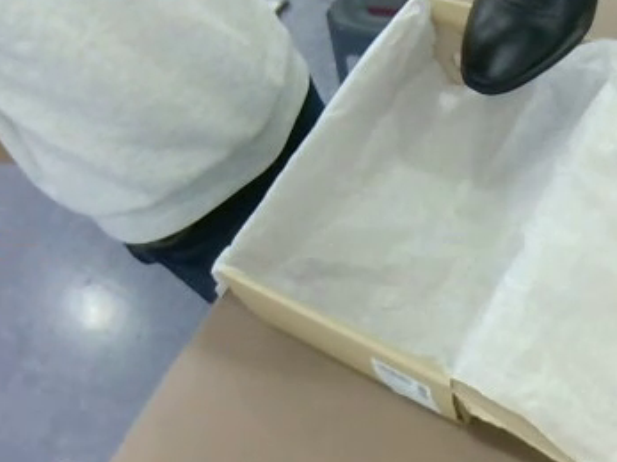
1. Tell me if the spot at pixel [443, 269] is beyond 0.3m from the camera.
Yes.
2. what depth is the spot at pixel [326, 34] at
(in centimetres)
I'd estimate 208.1cm.
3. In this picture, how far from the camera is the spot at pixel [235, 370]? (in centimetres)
It's 59.1cm away.
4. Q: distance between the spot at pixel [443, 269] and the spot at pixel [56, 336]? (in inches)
Roughly 64.3in in a straight line.
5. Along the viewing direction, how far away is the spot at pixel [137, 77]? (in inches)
22.8in or so.
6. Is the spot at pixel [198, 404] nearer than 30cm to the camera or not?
No.
